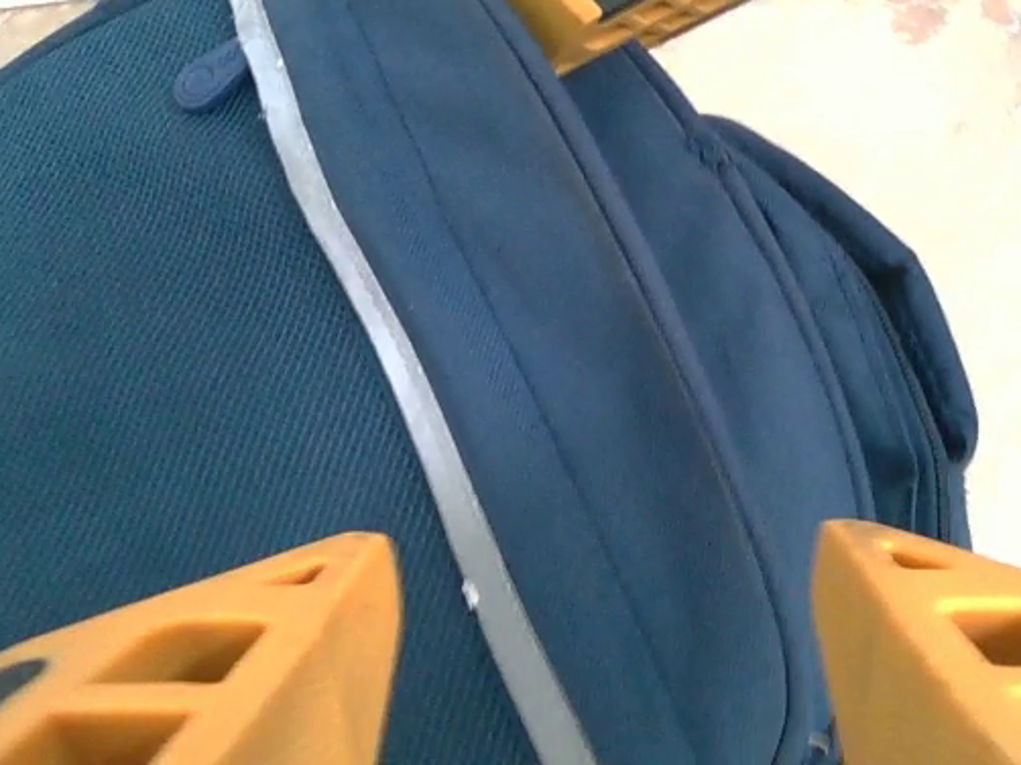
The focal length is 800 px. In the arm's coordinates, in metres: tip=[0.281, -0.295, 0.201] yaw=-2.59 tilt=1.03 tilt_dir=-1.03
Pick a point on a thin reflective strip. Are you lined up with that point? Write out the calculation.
Thin reflective strip: pixel (417, 387)
Where the gripper would land if lowered vertically: (588, 698)
Offset right in the picture: about -0.032 m
Offset up in the picture: about 0.039 m
Picture right, in the arm's axes = (cos(yaw), sin(yaw)) = (cos(-2.59), sin(-2.59)) = (-0.852, -0.524)
Picture up, in the arm's axes = (-sin(yaw), cos(yaw)) = (0.524, -0.852)
Move = offset right * picture right + offset up * picture up = -0.032 * (-0.852, -0.524) + 0.039 * (0.524, -0.852) = (0.048, -0.016) m
Goal = tip + move = (0.281, -0.295) + (0.048, -0.016) = (0.329, -0.311) m
Distance to move = sqrt(0.048^2 + (-0.016)^2) = 0.051 m
Lined up (within 0.02 m)? 0.051 >= 0.02, so no
